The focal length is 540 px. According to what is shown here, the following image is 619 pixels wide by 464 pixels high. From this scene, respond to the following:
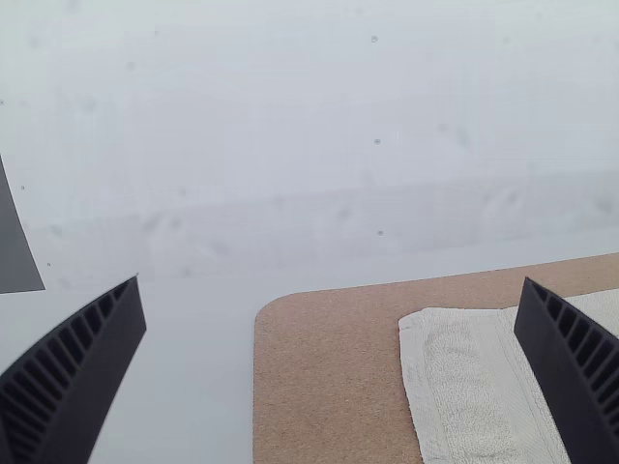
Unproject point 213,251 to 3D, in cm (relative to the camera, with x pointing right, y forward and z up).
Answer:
(-18.7, 81.6, -1.6)

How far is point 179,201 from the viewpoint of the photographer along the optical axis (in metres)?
0.766

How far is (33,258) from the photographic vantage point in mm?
792

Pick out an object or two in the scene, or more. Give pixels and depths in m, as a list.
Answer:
- towel (474,388): 0.352 m

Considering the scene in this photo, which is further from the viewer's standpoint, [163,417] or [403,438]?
[163,417]

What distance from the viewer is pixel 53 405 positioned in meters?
0.084

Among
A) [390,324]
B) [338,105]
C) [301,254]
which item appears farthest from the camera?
[301,254]

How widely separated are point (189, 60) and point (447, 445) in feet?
1.889

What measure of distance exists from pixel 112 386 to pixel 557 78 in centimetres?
76.9

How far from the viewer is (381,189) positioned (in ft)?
2.573

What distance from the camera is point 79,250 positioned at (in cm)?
79.4

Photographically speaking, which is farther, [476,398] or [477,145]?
[477,145]

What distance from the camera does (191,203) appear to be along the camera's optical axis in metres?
0.770

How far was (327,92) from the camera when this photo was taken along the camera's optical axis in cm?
70.1

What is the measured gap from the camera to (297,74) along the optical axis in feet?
2.250

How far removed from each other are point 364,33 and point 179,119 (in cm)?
28.0

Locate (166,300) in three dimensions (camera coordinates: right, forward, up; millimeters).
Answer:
(-153, 467, -54)

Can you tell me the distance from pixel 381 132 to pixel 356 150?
4.4 cm
